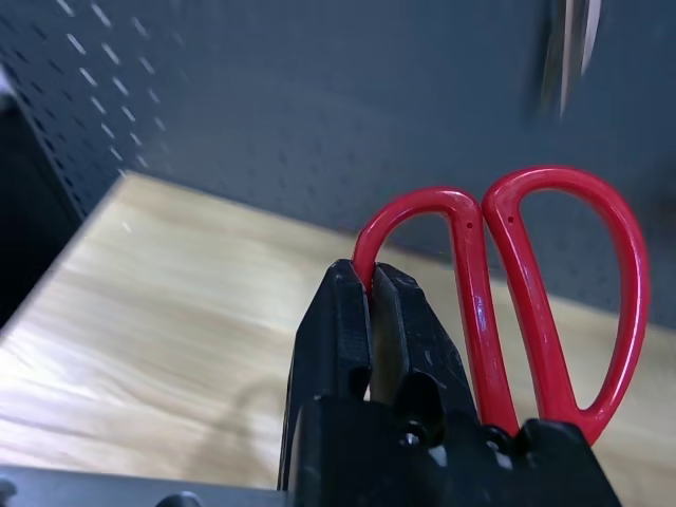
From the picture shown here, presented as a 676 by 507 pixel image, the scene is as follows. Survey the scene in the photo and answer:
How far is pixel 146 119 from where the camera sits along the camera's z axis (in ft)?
0.99

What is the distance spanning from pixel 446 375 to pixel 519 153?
21.9 centimetres

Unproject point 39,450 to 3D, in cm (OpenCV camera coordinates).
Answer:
(-17.7, 11.8, 25.2)

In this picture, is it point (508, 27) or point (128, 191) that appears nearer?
point (508, 27)

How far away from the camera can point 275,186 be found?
1.083ft

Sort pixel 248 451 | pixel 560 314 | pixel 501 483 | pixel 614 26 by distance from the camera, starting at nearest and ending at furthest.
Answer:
pixel 501 483 < pixel 614 26 < pixel 248 451 < pixel 560 314

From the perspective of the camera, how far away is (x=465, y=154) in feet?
0.88

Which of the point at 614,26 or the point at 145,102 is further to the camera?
the point at 145,102

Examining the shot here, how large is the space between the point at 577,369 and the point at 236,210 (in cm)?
30.1

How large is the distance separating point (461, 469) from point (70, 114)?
359 millimetres

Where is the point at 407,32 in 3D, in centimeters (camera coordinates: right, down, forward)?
(3.8, -11.6, 21.4)

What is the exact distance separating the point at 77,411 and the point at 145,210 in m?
0.17

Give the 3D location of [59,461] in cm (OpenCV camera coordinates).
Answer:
(-16.4, 12.3, 25.0)

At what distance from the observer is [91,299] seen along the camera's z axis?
1.029ft

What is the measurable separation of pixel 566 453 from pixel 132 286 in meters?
0.32

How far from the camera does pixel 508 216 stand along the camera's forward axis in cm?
11.0

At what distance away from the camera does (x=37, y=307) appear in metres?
0.31

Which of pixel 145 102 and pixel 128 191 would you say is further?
pixel 128 191

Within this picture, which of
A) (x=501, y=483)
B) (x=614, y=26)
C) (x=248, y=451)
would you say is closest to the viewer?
(x=501, y=483)

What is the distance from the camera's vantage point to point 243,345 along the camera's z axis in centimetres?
30.1

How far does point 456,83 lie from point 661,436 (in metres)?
0.28

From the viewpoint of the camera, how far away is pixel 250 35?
233 mm

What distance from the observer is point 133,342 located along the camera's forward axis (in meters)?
0.30
